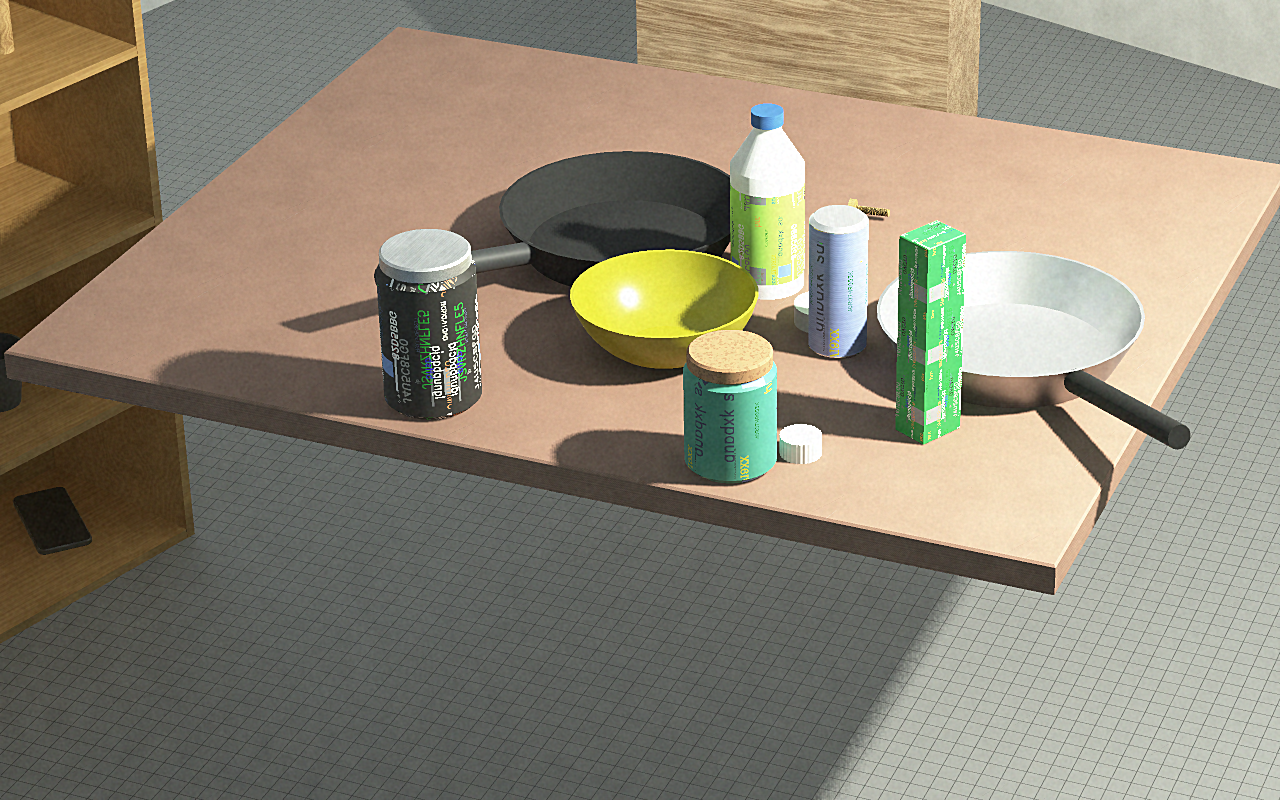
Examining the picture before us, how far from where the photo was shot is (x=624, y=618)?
13.288ft

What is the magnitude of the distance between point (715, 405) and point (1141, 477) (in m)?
1.631

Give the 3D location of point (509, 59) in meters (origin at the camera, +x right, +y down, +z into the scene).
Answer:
(-0.142, -0.370, 3.616)

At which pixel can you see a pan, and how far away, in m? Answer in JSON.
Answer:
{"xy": [609, 212], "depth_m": 3.279}

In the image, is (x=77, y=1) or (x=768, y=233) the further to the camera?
(x=77, y=1)

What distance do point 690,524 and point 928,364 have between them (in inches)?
55.60

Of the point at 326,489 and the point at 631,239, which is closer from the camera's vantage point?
the point at 631,239

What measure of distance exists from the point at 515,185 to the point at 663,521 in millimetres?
1073

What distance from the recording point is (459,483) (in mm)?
4334

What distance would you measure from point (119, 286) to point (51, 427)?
87.8cm

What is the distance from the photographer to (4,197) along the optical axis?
4058mm

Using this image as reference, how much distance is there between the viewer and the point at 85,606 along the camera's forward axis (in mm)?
4098

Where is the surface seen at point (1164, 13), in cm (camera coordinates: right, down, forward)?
(85.6, -63.1, 543.7)

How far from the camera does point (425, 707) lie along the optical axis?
389.5 cm

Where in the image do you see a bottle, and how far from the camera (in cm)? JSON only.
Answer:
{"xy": [768, 206], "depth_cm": 307.4}

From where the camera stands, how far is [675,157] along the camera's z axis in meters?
3.292

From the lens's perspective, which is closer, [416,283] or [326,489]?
[416,283]

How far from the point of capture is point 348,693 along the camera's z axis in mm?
3923

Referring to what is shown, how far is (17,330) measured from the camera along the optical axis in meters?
4.229
